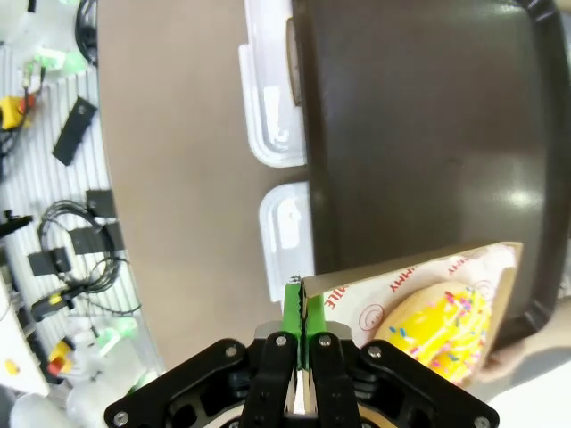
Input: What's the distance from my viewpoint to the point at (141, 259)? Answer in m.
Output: About 0.504 m.
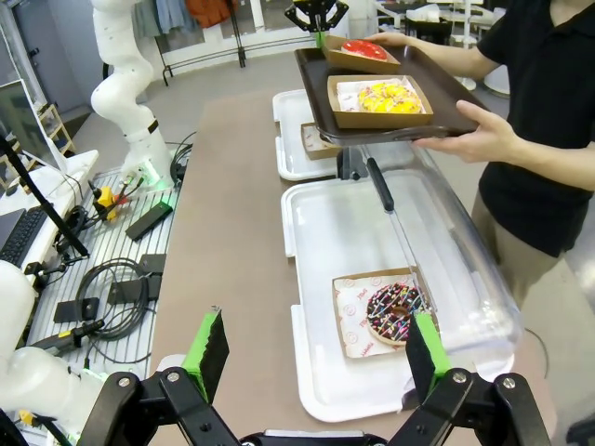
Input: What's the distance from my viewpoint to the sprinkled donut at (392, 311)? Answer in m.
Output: About 0.450 m.
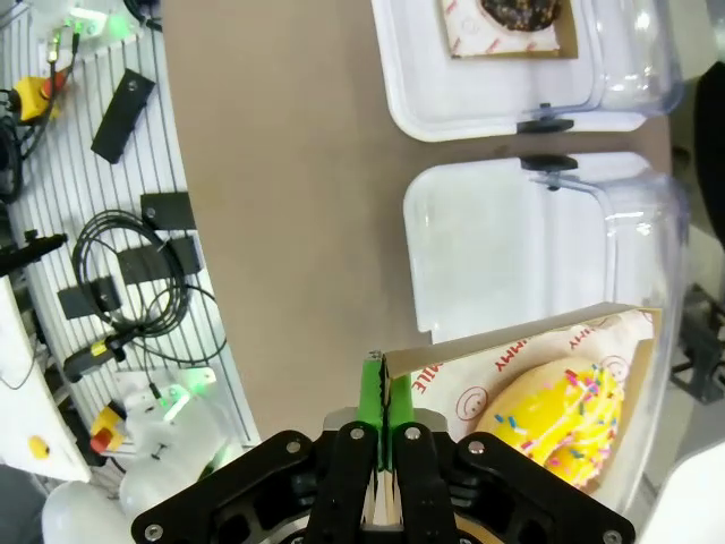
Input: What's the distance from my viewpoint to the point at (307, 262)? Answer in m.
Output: About 0.462 m.
